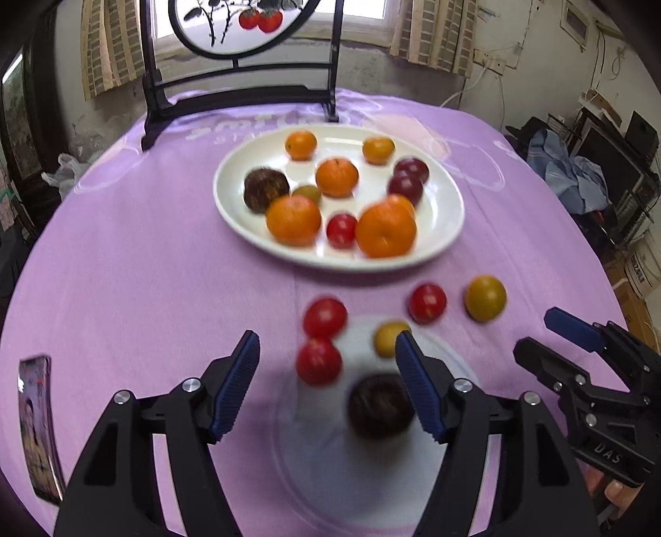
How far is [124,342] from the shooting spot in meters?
0.152

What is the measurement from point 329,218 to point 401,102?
463 millimetres

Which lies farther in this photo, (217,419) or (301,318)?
(301,318)

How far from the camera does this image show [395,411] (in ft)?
0.417

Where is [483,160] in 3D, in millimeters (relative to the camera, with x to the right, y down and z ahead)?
(274, -195, 352)

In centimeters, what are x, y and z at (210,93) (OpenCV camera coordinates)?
(-21.6, -33.4, 35.0)

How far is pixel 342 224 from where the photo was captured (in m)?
0.194

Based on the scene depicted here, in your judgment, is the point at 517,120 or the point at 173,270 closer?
the point at 173,270

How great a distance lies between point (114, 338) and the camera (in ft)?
0.497

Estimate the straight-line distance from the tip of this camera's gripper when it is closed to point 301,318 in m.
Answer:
0.054

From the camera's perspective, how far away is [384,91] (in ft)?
2.859

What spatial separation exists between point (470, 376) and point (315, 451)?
12.5 cm

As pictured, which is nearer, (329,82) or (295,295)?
(295,295)

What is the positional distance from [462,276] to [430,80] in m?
1.074

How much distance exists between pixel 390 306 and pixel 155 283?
0.655 ft

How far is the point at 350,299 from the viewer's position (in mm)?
193

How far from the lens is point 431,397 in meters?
0.071

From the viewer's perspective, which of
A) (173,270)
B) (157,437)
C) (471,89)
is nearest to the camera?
(157,437)

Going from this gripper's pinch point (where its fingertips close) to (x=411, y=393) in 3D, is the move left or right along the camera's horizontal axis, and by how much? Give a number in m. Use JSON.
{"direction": "right", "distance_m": 0.034}

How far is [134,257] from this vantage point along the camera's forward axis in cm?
19.9

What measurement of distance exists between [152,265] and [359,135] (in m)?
0.300

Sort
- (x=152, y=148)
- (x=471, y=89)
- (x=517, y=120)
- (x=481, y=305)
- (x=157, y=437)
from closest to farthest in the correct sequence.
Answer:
(x=157, y=437) < (x=481, y=305) < (x=152, y=148) < (x=471, y=89) < (x=517, y=120)

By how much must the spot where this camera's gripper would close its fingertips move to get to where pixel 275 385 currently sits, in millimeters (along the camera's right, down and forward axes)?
(-33, 39, 22)

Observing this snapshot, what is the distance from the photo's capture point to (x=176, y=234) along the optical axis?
0.219 m

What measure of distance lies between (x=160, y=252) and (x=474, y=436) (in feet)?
0.851

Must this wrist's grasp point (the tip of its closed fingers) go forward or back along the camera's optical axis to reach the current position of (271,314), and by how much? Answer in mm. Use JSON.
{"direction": "forward", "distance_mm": 51}

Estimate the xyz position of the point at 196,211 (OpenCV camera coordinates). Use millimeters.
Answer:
(-138, -64, 239)
